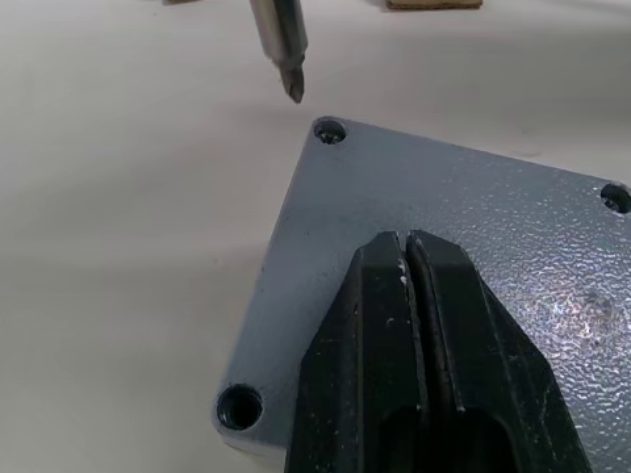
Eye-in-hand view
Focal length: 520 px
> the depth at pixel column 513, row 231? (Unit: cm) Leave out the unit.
11
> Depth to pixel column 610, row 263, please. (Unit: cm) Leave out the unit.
10
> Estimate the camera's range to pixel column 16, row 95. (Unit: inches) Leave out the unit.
7
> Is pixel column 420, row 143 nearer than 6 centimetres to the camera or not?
No
